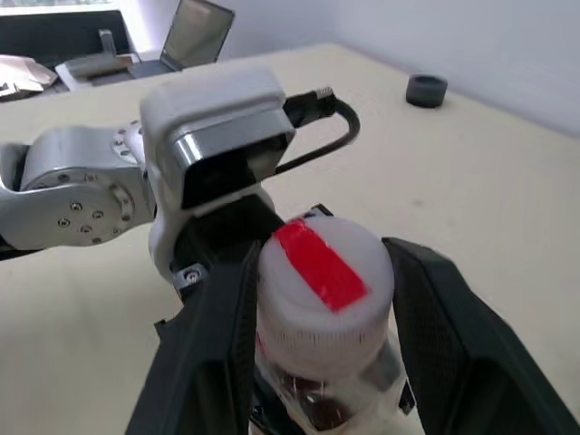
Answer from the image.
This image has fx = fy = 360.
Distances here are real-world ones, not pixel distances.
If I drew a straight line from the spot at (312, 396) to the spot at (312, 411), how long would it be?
5 mm
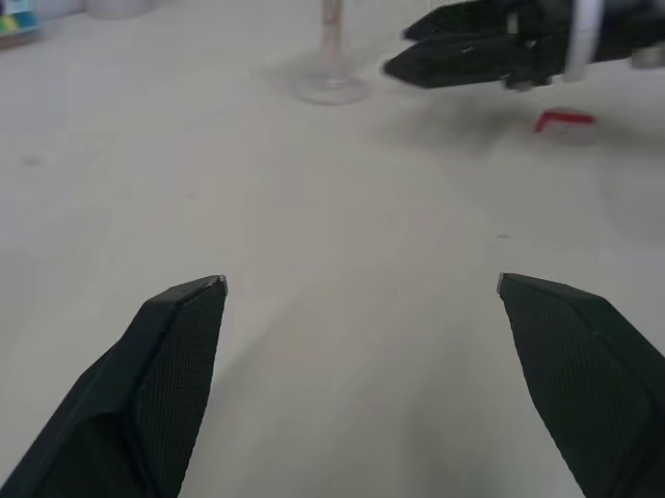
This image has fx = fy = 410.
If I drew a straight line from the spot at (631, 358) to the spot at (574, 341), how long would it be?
11 mm
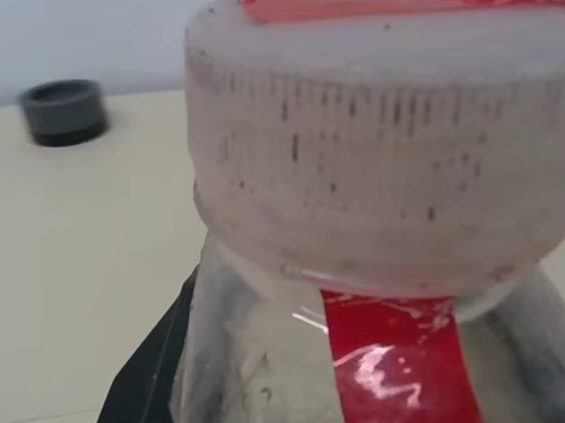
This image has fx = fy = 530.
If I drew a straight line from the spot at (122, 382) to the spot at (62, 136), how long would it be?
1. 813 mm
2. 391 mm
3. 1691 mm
2
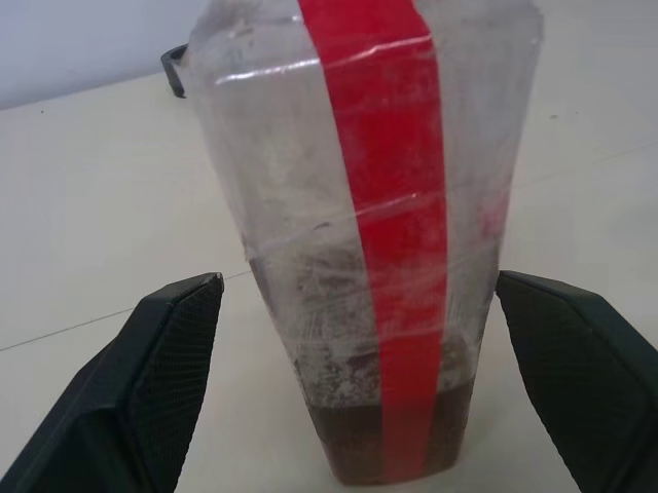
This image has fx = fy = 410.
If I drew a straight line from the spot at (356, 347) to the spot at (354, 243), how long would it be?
25 mm
